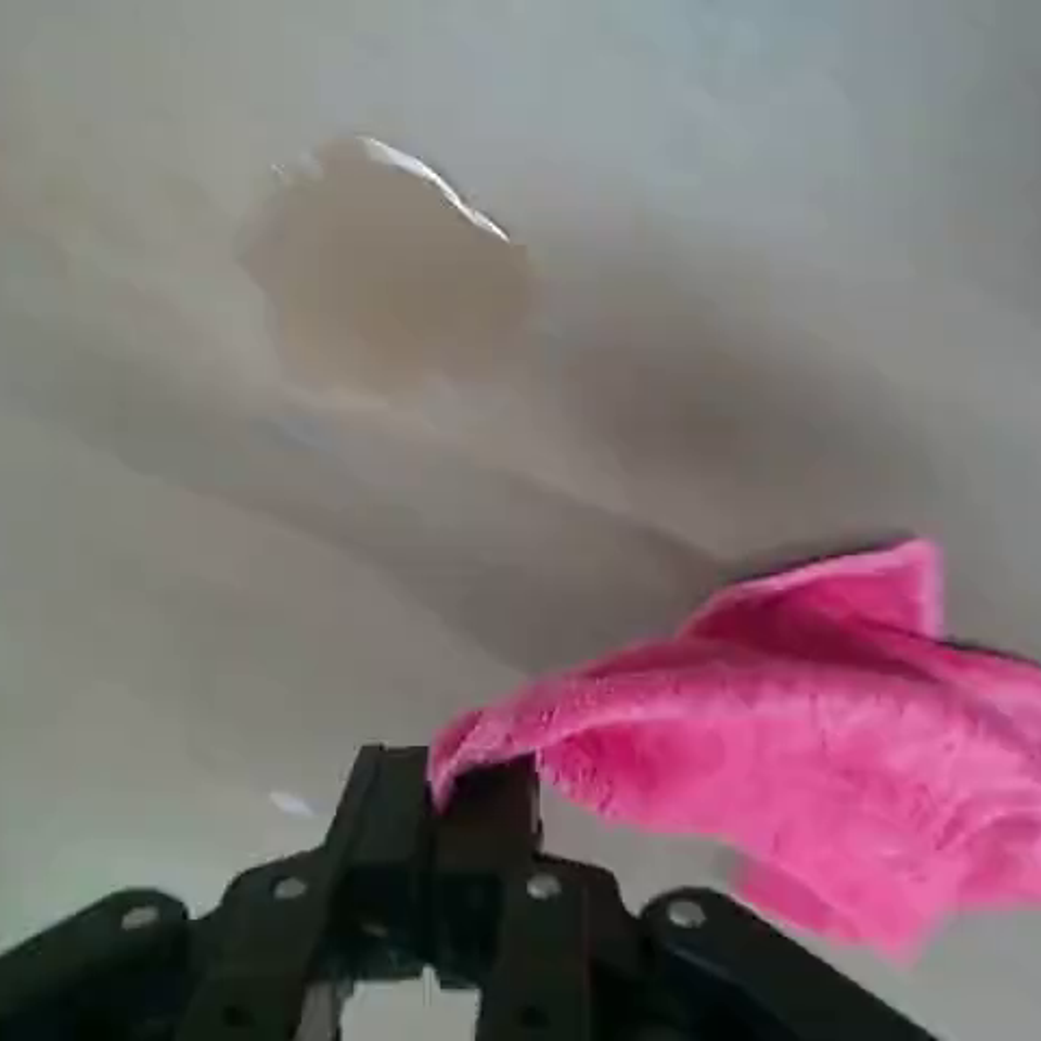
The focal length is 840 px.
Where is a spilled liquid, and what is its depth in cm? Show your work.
Pixel: (389, 261)
Edges: (270, 193), (485, 375)
Span in pixels = sqrt((485 - 270)^2 + (375 - 193)^2) = 282 px
Real span ≈ 8.8 cm
Distance = focal length * real span / span in pixels = 840 * 8.8 / 282 = 26.2 cm
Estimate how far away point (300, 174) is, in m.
0.257
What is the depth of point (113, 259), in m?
0.277
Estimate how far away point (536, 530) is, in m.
0.291
